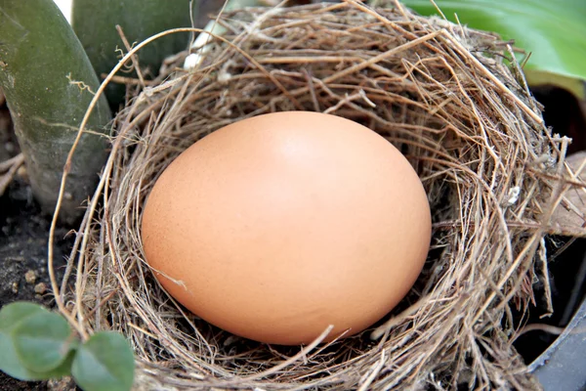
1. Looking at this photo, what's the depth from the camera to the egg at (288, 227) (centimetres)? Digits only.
16.5
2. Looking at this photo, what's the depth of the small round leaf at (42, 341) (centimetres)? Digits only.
13.3
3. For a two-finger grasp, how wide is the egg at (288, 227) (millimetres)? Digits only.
49
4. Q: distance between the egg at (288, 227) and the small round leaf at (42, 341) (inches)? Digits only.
2.2
